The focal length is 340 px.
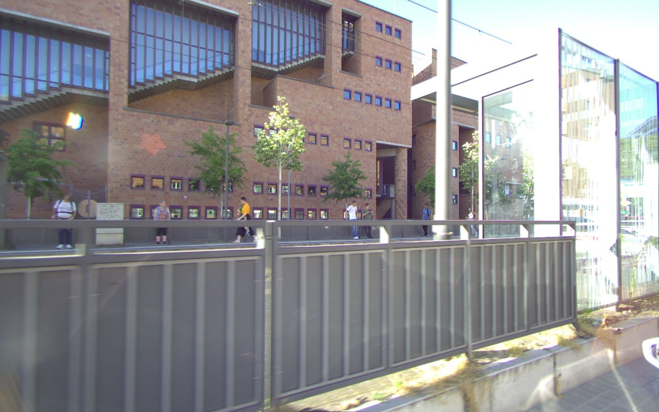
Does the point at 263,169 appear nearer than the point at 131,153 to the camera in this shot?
No

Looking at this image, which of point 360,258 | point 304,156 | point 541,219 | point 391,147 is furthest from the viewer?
point 391,147

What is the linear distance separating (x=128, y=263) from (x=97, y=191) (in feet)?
66.9

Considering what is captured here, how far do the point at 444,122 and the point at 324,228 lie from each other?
13596 mm

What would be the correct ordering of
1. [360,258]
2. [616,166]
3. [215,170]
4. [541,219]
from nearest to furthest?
[541,219] → [616,166] → [360,258] → [215,170]

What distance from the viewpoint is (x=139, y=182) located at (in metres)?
26.4

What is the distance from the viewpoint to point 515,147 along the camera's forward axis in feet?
169

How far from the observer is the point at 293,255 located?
33.5 feet

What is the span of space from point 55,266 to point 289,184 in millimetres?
21031

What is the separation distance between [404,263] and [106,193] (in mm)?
21398

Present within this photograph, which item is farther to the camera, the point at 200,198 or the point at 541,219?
the point at 200,198

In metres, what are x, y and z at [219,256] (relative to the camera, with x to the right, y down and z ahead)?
(-3.23, 1.34, 9.74)

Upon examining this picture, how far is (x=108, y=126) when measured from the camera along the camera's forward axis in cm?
2220

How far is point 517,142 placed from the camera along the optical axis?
51795 mm

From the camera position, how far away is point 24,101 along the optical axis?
2168cm

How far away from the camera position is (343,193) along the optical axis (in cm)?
2788

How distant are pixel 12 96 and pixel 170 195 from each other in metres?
10.6

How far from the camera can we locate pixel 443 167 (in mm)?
2398

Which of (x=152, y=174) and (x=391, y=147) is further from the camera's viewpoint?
(x=391, y=147)

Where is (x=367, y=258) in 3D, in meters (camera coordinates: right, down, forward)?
(1.06, 1.43, 10.12)

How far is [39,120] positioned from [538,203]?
3052cm

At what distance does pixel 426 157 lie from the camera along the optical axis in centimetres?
4298

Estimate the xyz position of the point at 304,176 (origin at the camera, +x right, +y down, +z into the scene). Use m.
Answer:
(-2.39, -2.63, 29.18)
